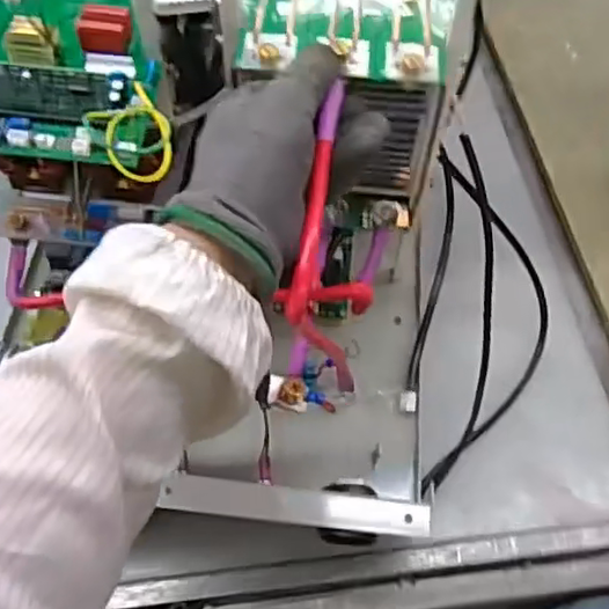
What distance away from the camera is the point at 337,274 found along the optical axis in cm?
60.9

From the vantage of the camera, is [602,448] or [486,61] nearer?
[602,448]

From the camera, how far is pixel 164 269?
30.1 centimetres

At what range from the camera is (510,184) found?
696 millimetres

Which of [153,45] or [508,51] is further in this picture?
[508,51]

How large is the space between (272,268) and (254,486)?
7.45 inches

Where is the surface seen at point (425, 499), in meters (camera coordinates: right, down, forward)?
(0.085, 0.136, 0.525)

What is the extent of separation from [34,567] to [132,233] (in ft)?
0.456

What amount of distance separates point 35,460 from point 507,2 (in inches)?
29.09

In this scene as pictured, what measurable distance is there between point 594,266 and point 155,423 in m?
0.464

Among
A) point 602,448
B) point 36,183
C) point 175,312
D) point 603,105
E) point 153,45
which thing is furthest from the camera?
point 603,105

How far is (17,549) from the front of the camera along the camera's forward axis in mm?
271

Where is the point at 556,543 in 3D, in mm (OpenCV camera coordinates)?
(176, 166, 523)

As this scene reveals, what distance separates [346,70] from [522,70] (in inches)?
17.18

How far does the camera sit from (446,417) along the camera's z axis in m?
0.538

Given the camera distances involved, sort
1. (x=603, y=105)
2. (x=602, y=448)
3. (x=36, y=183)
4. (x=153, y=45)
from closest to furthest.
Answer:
(x=153, y=45)
(x=36, y=183)
(x=602, y=448)
(x=603, y=105)

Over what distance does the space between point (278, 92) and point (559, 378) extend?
360 mm

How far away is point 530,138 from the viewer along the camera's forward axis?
0.720 meters

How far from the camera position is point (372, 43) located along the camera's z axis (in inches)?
16.06

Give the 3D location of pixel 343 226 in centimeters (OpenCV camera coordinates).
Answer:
(2.8, -5.8, 52.8)

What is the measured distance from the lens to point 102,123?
377 millimetres

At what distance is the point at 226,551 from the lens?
51.7 cm
